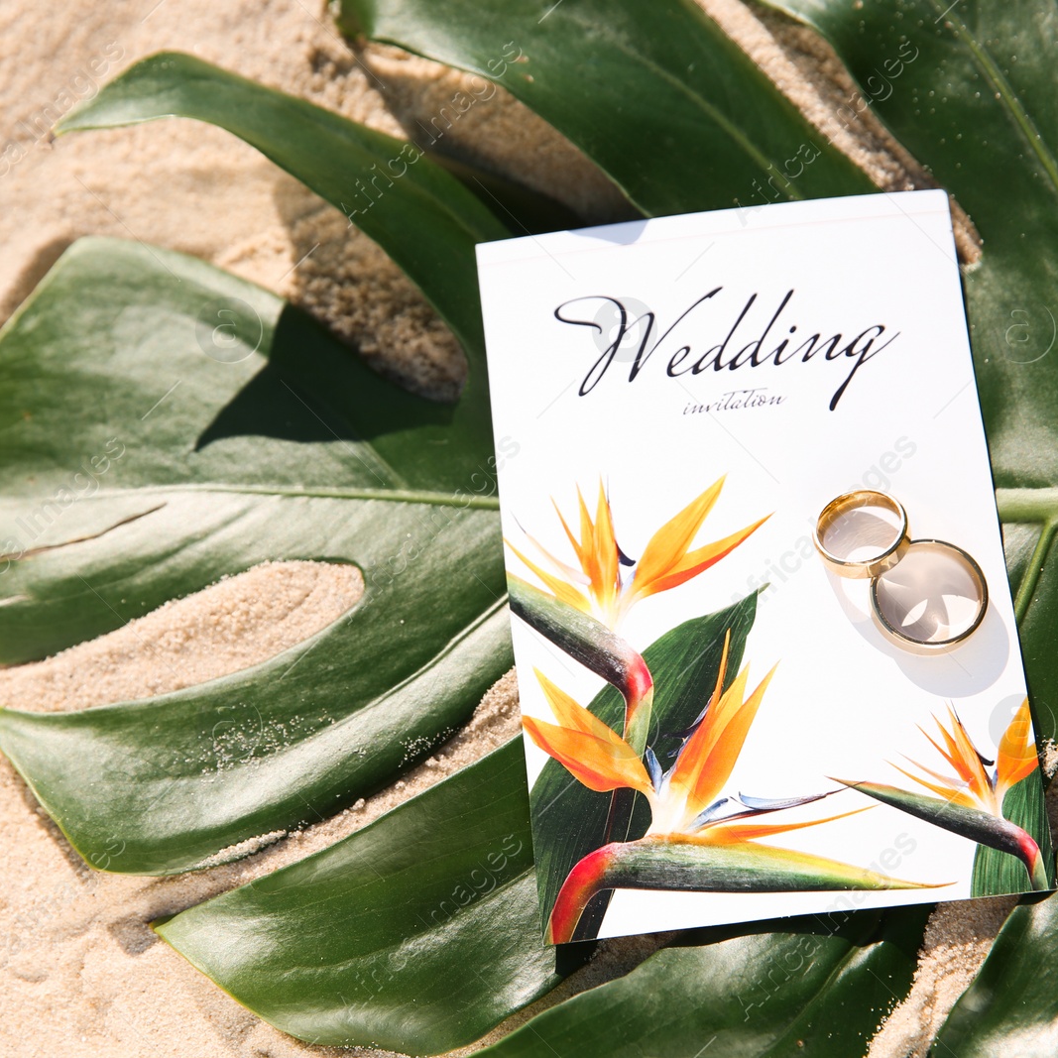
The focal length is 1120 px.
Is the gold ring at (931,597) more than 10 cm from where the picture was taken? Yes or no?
yes
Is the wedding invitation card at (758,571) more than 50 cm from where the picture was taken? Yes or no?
no
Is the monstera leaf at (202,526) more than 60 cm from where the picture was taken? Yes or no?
no
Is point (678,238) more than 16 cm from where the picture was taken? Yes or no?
yes
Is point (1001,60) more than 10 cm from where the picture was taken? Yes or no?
yes
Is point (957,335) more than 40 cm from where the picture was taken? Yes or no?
no
